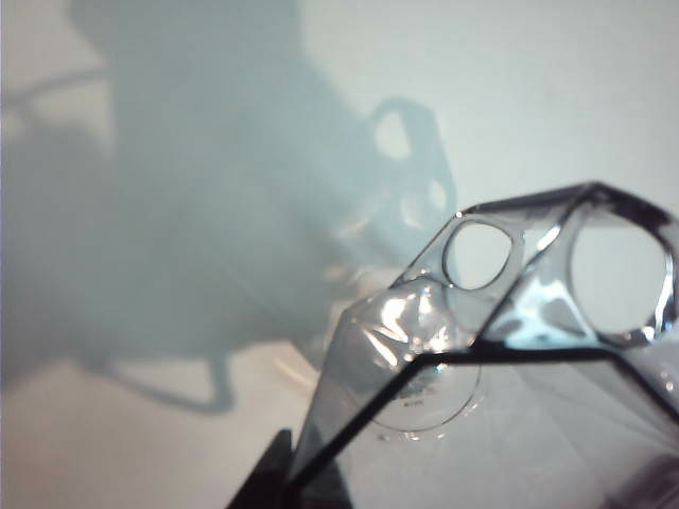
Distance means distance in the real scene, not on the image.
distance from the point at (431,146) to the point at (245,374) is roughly 126 millimeters
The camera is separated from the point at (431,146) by 208 millimeters.
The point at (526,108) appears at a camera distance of 213 millimeters.
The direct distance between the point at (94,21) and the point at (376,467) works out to 207 millimeters.
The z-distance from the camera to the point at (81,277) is 192 millimeters.
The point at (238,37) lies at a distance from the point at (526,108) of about 126 millimeters.
